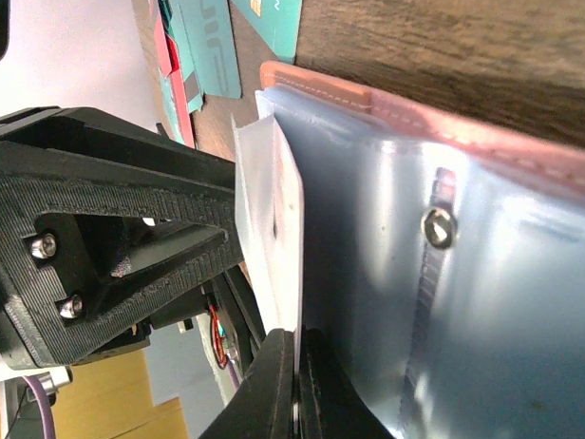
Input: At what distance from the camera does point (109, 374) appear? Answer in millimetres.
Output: Around 3492 mm.
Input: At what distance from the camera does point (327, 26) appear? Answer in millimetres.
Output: Around 82 mm.
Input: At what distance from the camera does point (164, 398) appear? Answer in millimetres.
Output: Around 3390 mm.
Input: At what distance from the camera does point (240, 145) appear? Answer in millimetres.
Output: Around 91 mm.
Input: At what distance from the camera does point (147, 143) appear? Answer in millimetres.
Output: Around 125 mm.
